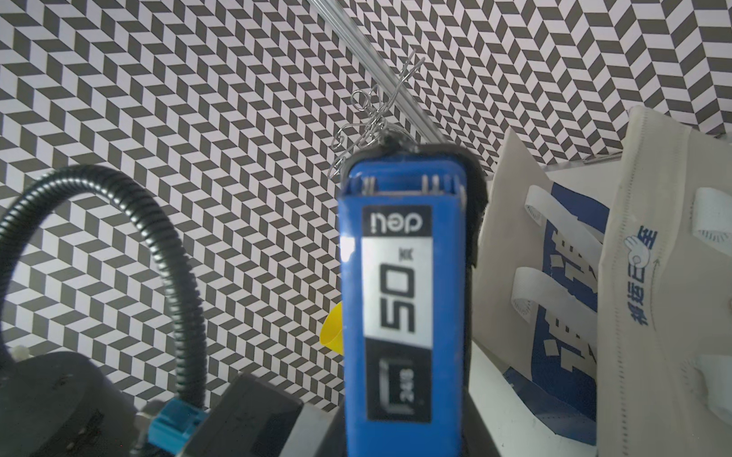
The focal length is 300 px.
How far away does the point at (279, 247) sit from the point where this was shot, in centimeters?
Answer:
The estimated depth of the point at (279, 247) from the camera is 63.5 cm.
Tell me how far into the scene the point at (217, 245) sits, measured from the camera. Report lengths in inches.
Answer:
Seen from the camera, the point at (217, 245) lies at a depth of 23.0 in.
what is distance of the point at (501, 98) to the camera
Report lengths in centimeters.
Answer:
The distance between the lens and the point at (501, 98) is 56.3 cm.
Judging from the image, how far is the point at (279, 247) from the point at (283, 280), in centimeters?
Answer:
The distance of the point at (279, 247) from the point at (283, 280) is about 6.7 cm.
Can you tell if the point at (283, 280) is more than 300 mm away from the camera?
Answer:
yes
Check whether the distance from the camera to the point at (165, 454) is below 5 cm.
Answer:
no
